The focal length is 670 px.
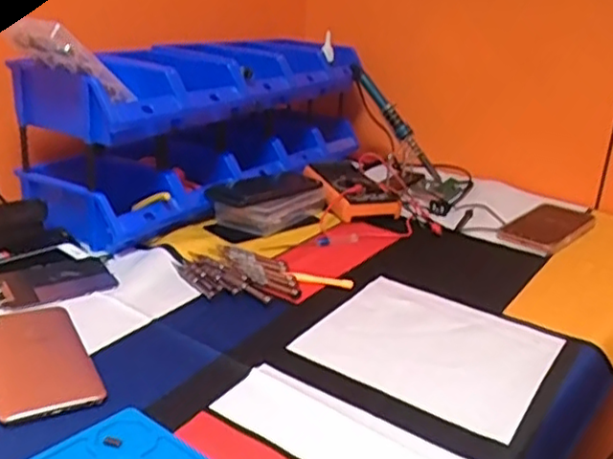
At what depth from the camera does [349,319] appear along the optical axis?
658mm

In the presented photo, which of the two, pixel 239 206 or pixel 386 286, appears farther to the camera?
pixel 239 206

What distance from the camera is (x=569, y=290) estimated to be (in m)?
0.86

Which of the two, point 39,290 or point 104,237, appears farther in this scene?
point 104,237

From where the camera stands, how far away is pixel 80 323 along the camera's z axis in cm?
60.1

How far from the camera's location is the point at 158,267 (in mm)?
731

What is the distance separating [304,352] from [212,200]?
0.32 meters

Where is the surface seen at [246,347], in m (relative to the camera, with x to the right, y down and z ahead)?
(-0.052, 0.102, 0.582)

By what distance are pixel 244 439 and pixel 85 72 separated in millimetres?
422

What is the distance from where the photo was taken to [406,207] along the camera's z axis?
3.118 ft

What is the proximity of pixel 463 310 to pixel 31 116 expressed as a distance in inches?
20.49

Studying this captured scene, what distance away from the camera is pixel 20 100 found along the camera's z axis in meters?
0.76

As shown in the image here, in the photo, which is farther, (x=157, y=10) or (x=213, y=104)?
(x=157, y=10)

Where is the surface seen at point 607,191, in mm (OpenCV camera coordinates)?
(470, -59, 1039)

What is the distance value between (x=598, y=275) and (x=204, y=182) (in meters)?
0.53

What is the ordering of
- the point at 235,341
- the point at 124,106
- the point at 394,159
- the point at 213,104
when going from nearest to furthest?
the point at 235,341 → the point at 124,106 → the point at 213,104 → the point at 394,159

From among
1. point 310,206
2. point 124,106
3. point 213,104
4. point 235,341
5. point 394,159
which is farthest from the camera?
point 394,159

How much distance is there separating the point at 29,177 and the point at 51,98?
0.10m

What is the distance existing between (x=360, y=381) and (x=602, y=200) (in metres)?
0.71

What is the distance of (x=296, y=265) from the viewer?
78.3 cm

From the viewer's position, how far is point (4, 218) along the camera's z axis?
0.72 m

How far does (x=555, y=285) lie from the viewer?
2.842 feet

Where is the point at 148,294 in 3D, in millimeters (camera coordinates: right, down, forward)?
(-157, 64, 672)
